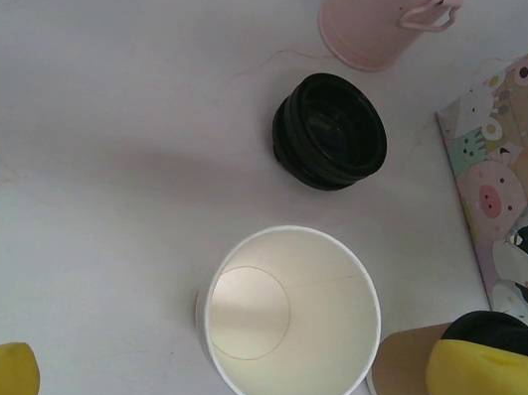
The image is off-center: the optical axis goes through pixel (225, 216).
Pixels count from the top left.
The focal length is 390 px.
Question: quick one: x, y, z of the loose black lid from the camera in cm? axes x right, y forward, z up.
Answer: (8.5, 31.7, 7.0)

